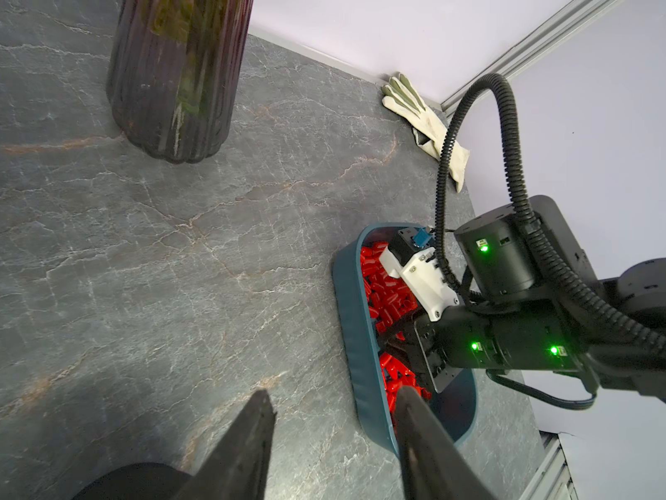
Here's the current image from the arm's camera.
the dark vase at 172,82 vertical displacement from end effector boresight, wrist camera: up by 9.6 cm
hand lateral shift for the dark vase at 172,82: left by 11.9 cm
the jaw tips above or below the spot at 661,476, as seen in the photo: above
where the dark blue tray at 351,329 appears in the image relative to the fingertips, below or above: above
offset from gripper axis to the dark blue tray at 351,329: right by 2.6 cm / down by 13.0 cm
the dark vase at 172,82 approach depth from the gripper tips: 18.1 cm
